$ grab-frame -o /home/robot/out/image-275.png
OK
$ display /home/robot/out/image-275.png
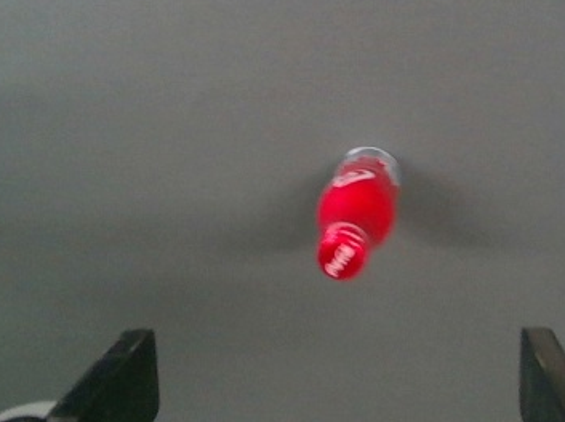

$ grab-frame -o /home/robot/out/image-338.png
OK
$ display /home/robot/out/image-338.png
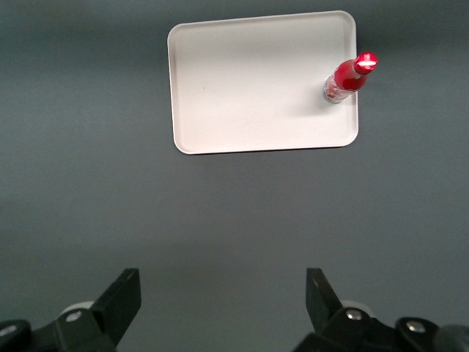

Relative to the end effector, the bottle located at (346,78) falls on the right.
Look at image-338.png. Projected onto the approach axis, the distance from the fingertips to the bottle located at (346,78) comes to 30 centimetres.
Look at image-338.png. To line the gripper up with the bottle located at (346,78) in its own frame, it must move 17 centimetres up.
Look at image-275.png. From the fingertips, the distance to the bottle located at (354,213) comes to 22 centimetres.
